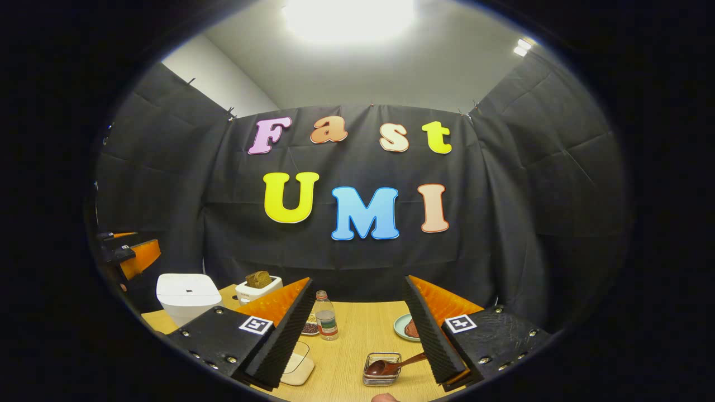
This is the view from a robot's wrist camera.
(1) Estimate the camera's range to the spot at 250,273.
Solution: 35.1 inches
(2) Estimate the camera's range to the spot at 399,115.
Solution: 45.5 inches
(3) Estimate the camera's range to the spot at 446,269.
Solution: 36.0 inches
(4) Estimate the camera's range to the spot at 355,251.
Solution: 38.4 inches
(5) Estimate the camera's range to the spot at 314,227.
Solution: 39.0 inches
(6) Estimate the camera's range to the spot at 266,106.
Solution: 90.6 inches
